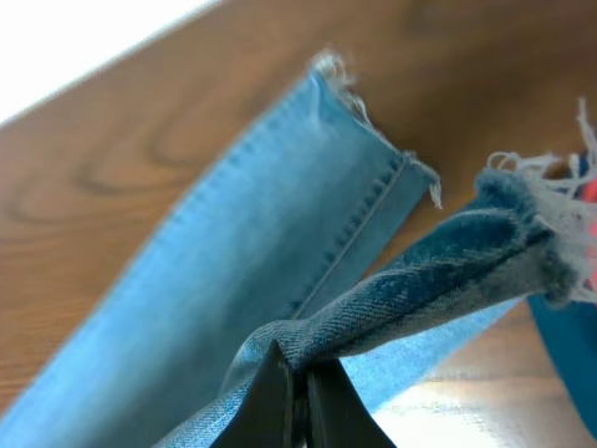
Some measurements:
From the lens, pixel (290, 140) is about 30.9 centimeters away.
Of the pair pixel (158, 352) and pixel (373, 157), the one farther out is pixel (158, 352).
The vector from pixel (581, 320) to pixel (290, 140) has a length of 22.0 centimeters.
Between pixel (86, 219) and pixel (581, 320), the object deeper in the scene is pixel (86, 219).
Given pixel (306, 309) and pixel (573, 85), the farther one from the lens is pixel (306, 309).
